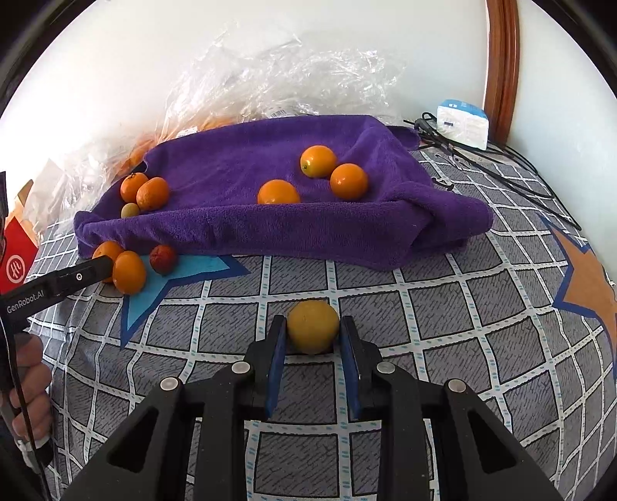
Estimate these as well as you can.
For a time-of-flight sensor at the lens, would the smooth orange seen at 277,190 or the round fruit seen at 311,320 return its echo earlier? Answer the smooth orange seen at 277,190 or the round fruit seen at 311,320.
the round fruit
Would the lens need a shorter focus distance for the smooth orange seen at 277,190 than for the round fruit seen at 311,320?
no
